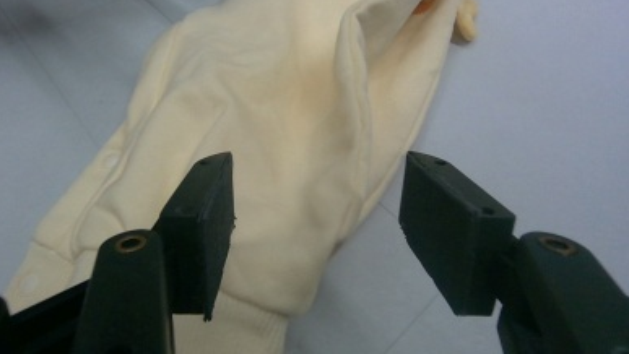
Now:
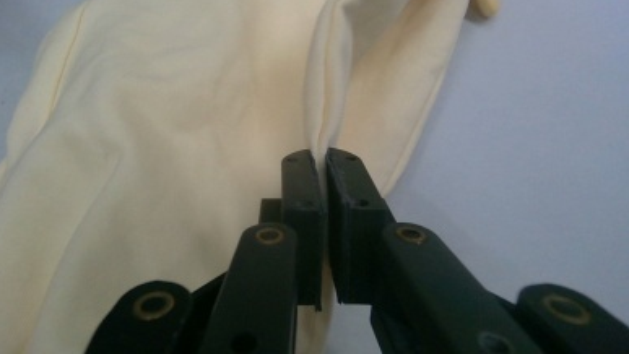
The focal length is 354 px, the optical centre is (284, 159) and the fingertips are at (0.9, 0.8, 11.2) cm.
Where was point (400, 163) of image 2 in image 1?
[412, 134]
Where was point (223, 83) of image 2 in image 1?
[280, 74]
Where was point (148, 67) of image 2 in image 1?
[233, 59]
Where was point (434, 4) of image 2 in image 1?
[427, 29]
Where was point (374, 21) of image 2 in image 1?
[382, 31]
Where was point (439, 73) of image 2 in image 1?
[435, 75]
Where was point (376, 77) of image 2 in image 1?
[388, 78]
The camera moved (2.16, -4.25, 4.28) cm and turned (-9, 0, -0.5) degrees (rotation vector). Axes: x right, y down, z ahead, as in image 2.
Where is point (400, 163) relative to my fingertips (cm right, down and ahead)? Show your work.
Same point in image 1: (412, 134)
Lens distortion: small
Corrected for the turn = (412, 134) rotated by (9, 0, 0.5) degrees = (415, 78)
Disparity in y = 78 − 163 = -85 px
Pixels from centre = 78 − 159 = -81 px
Depth = (focal length × move down − pixels from centre × move ahead) ÷ disparity = (354 × (-4.25) − (-81) × 4.28) ÷ (-85) = (-1504.5 − (-346.68)) ÷ (-85) = -1157.82 ÷ (-85) = 13.6 cm
Right of the camera = (x − centre x) × depth ÷ focal length = (400 − 284) × 13.6 ÷ 354 = 4.5 cm
Down from the camera = (y − centre y) × depth ÷ focal length = (163 − 159) × 13.6 ÷ 354 = 0.2 cm
From the fingertips = (right, down, depth) − fingertips = (4.5, 0.2, 13.6) − (0.9, 0.8, 11.2) = (3.6, -0.6, 2.4) cm
Between the fingers? no
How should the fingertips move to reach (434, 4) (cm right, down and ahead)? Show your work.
Same point in image 1: (427, 29)
Lens distortion: small
Corrected for the turn = (427, 29) rotated by (9, 0, 0.5) degrees = (439, -37)
Disparity in y = -37 − 4 = -41 px
Pixels from centre = -37 − 159 = -196 px
Depth = (focal length × move down − pixels from centre × move ahead) ÷ disparity = (354 × (-4.25) − (-196) × 4.28) ÷ (-41) = (-1504.5 − (-838.88)) ÷ (-41) = -665.62 ÷ (-41) = 16.2 cm
Right of the camera ≈ 6.9 cm
Down from the camera ≈ -7.2 cm
From the fingertips = (right, down, depth) − fingertips = (6.9, -7.2, 16.2) − (0.9, 0.8, 11.2) = (6.0, -8.0, 5.0) cm
Between the fingers? no
